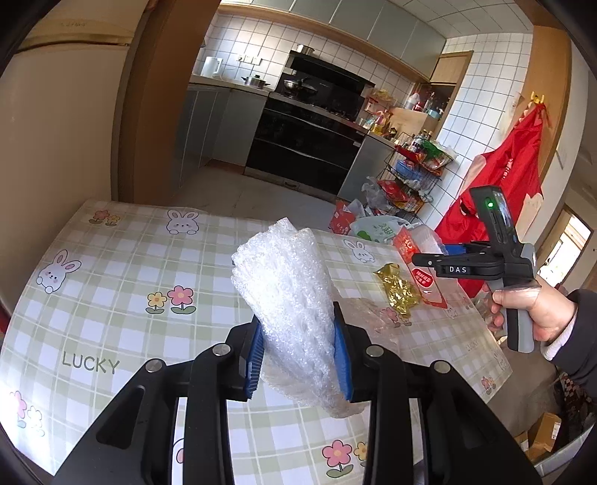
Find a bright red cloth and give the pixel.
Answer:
(501, 182)

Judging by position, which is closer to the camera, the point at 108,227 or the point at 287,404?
the point at 287,404

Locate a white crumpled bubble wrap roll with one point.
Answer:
(287, 294)

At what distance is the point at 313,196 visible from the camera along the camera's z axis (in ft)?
7.135

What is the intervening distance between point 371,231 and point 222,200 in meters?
1.023

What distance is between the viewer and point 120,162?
0.511 m

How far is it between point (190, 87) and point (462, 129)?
1793 millimetres

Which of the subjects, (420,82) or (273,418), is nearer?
(273,418)

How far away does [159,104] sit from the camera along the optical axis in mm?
520

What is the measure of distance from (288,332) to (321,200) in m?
2.137

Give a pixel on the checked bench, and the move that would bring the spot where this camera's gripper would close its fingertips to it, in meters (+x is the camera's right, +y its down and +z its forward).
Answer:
(111, 298), offset (-0.278, 0.041, 0.126)

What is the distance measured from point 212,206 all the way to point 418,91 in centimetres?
233.3

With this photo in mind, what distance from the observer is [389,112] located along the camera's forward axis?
2029 mm

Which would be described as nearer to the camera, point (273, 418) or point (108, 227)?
point (273, 418)

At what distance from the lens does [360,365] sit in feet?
0.236

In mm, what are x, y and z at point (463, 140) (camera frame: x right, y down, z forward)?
(1203, -775, 1192)

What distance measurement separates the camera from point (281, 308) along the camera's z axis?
10.9 cm

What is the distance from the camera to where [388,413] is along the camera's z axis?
0.047 m

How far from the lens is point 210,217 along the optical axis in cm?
50.3

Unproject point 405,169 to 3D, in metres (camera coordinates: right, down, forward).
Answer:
(0.774, -0.556, 1.438)
